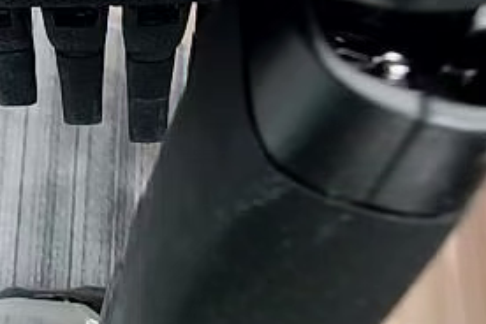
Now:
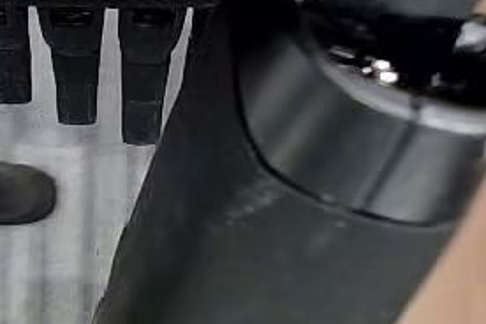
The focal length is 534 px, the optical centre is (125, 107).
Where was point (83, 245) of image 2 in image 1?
out of view
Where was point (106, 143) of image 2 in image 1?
hidden
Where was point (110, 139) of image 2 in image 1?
hidden
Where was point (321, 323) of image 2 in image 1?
on the gripper
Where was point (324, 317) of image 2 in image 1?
on the gripper
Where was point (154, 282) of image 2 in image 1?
on the gripper
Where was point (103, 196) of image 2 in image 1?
out of view
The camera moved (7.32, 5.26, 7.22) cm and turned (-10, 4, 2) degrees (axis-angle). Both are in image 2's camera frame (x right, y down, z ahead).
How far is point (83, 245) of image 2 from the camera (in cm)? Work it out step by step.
In image 1: out of view, so can't triangulate
Depth ≈ 58.3 cm
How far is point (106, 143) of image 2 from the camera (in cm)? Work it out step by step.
In image 1: hidden, so can't triangulate
Depth ≈ 59.5 cm
